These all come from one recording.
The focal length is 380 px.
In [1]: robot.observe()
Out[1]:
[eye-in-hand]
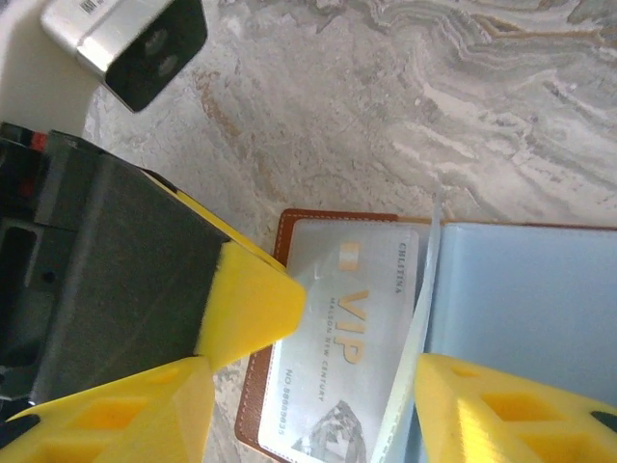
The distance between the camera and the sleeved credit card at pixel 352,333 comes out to 0.15 m.
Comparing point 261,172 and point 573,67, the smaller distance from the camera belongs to point 573,67.
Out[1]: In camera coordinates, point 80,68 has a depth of 0.12 m.
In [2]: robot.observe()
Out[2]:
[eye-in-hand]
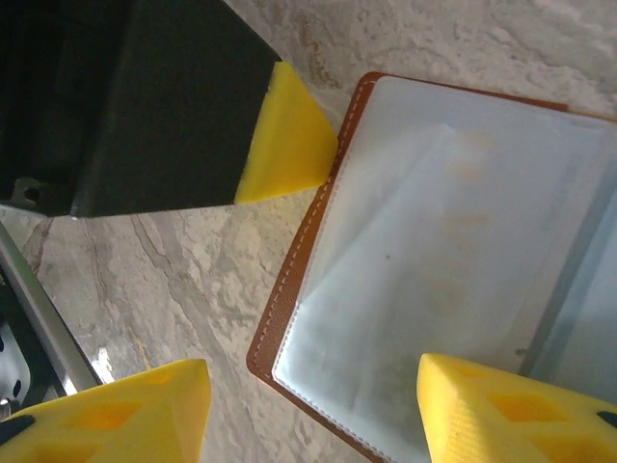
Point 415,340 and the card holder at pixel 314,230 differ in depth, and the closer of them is point 415,340.
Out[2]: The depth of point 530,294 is 0.09 m.
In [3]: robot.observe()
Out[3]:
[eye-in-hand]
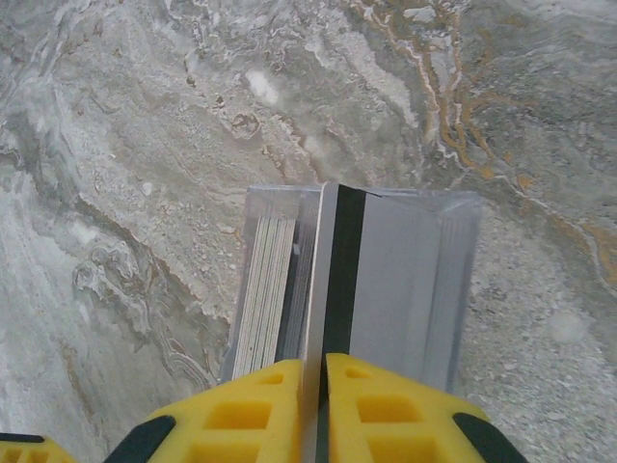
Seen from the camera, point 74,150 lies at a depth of 0.32 m.
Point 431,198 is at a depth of 0.18 m.
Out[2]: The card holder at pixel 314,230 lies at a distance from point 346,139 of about 0.03 m.
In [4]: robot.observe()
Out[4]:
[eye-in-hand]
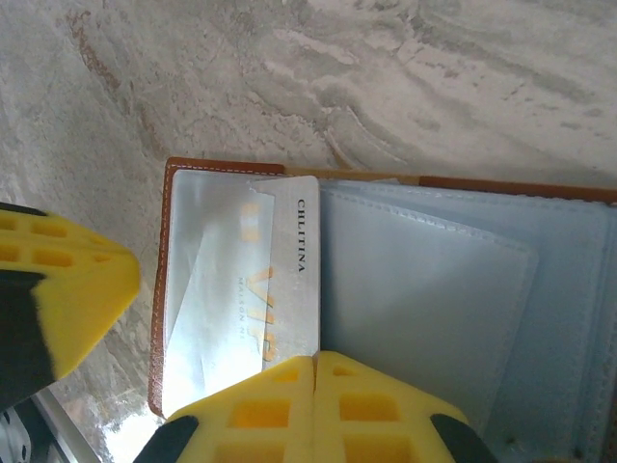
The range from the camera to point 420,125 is 0.09 m.
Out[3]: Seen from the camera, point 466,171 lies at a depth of 0.17 m.
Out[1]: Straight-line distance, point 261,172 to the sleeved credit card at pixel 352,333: 0.09 m.
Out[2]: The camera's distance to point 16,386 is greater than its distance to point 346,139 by 0.09 m.
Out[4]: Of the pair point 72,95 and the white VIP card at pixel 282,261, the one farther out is point 72,95.
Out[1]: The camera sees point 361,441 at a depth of 0.14 m.
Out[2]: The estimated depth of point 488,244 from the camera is 0.09 m.
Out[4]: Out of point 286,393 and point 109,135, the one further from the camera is point 109,135.
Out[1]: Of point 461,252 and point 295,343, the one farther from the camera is point 295,343.
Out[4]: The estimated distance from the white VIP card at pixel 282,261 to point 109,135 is 0.13 m.
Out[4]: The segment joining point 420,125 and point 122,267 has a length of 0.11 m.
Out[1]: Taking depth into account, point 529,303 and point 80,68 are 0.16 m apart.
